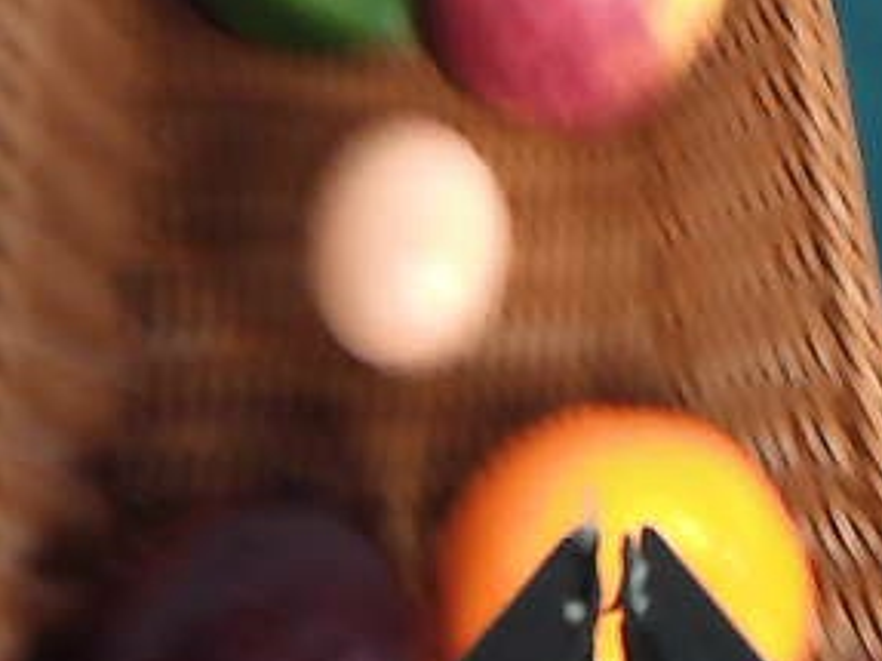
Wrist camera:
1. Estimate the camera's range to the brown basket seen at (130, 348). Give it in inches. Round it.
12
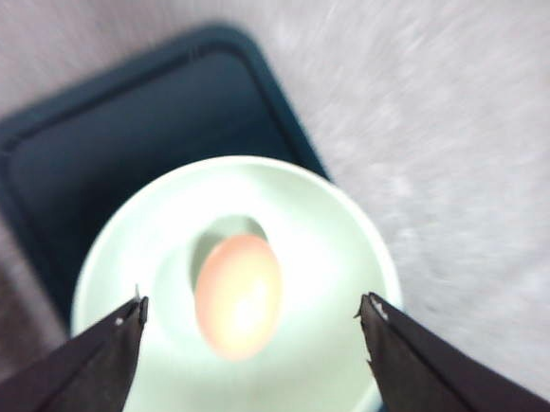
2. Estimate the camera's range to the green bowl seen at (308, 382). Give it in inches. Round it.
8
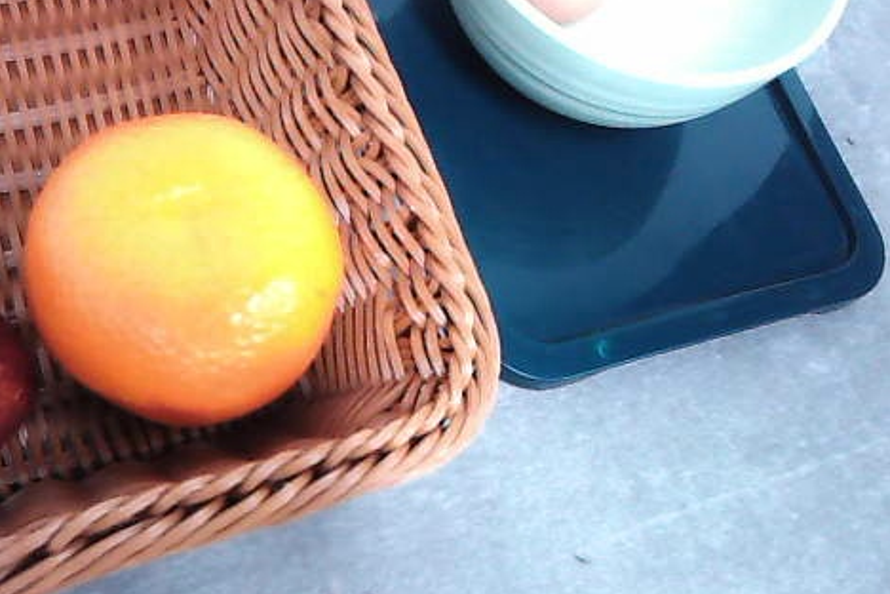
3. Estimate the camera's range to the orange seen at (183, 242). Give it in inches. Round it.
8
